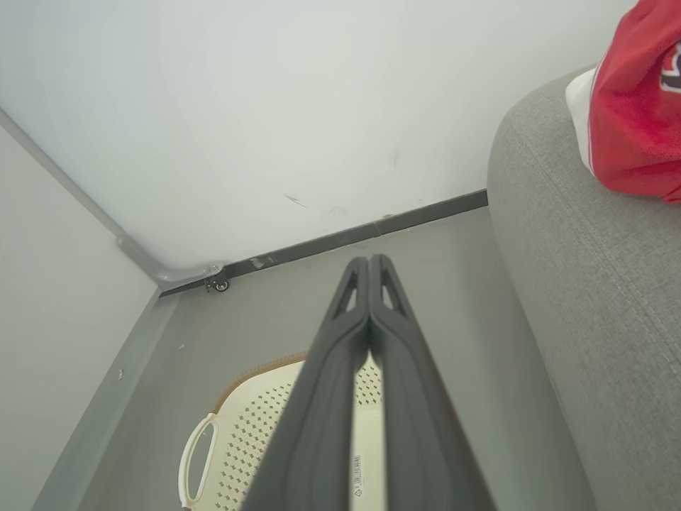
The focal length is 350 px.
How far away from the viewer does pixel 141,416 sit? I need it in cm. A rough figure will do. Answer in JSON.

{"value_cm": 82}

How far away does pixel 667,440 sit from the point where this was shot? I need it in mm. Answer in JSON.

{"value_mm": 177}

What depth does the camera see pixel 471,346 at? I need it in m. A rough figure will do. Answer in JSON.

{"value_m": 0.62}

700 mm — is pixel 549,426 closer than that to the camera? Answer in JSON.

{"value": true}

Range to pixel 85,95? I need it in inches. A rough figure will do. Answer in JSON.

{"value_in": 31}

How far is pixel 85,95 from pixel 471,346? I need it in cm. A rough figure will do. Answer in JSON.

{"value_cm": 95}

